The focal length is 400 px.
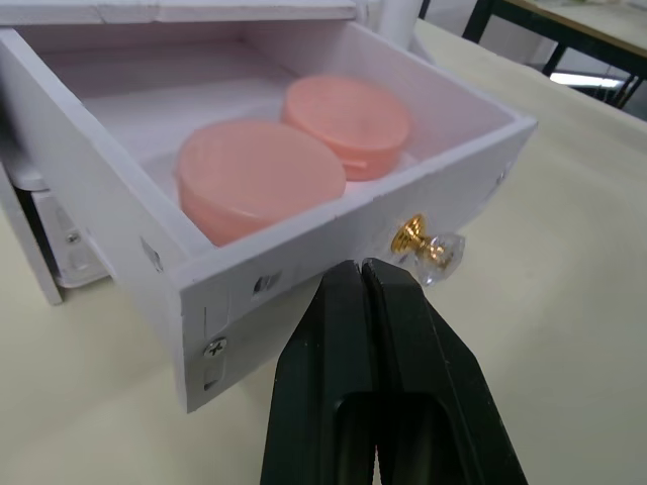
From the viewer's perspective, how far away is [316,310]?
2.85 inches

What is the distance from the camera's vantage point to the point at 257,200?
0.351ft

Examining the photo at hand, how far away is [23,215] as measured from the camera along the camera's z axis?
142 millimetres

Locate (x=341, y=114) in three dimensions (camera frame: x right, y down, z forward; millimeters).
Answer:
(7, -48, 157)

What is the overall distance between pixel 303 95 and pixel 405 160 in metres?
0.051

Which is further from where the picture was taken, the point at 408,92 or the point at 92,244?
the point at 408,92

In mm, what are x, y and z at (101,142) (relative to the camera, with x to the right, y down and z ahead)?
(-44, -19, 80)

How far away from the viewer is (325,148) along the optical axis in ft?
0.431

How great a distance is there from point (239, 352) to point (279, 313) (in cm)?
1.4

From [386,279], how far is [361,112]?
10.1 cm

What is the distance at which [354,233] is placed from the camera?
8.7 cm

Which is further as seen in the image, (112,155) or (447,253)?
(447,253)

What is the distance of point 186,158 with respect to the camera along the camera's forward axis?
0.113 meters

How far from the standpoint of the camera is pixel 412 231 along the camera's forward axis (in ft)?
0.361

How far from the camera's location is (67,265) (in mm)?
164

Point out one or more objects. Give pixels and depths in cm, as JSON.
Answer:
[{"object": "gold knob", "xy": [423, 244], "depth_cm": 11.0}]

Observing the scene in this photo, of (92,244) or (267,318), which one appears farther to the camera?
(92,244)
